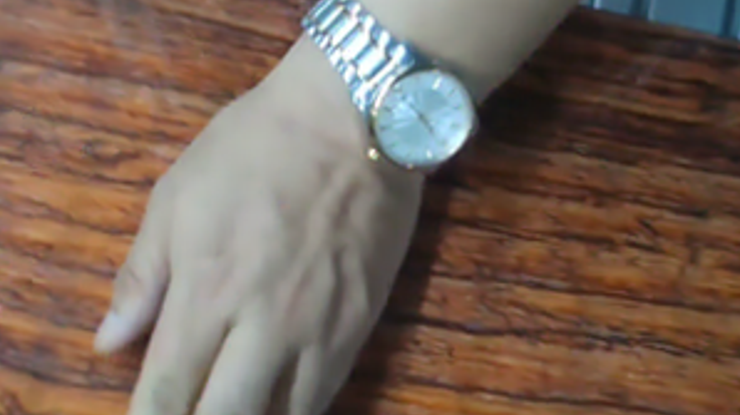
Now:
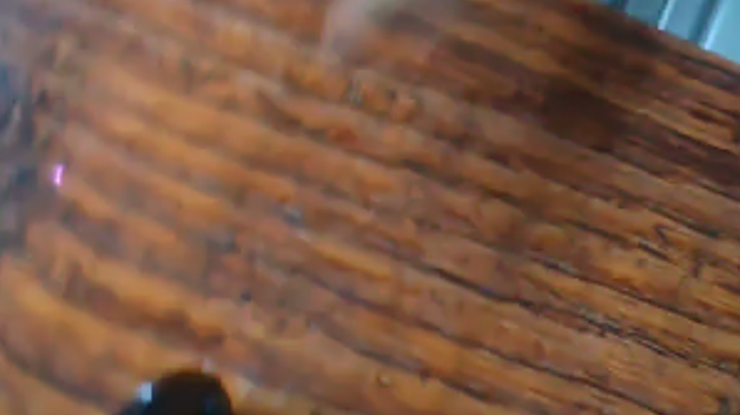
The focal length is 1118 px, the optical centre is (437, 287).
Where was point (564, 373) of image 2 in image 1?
[578, 399]
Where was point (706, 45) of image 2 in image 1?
[649, 16]
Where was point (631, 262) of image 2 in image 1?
[623, 262]
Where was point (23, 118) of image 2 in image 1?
out of view
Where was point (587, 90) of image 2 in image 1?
[533, 89]
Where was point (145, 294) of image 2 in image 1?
out of view
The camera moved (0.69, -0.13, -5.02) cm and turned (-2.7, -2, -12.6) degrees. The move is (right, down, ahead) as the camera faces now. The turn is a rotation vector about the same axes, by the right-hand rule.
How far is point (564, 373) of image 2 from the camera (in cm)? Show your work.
Same point in image 1: (578, 399)
Lens distortion: small
Without the rotation = (578, 399) rotated by (2.7, 2, 12.6) degrees = (595, 379)
Disparity in x = 595 − 564 = 31 px
Pixels from centre = 595 − 437 = 158 px
Depth = (focal length × move right − pixels from centre × move ahead) ÷ disparity = (1118 × 0.69 − 158 × (-5.02)) ÷ 31 = (771.42 − (-793.16)) ÷ 31 = 1564.58 ÷ 31 = 50.5 cm
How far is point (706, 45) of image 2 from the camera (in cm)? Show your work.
Same point in image 1: (649, 16)
Lens distortion: small
Without the rotation = (649, 16) rotated by (2.7, 2, 12.6) degrees = (753, 16)
Disparity in x = 753 − 706 = 47 px
Pixels from centre = 753 − 437 = 316 px
Depth = (focal length × move right − pixels from centre × move ahead) ÷ disparity = (1118 × 0.69 − 316 × (-5.02)) ÷ 47 = (771.42 − (-1586.32)) ÷ 47 = 2357.74 ÷ 47 = 50.2 cm
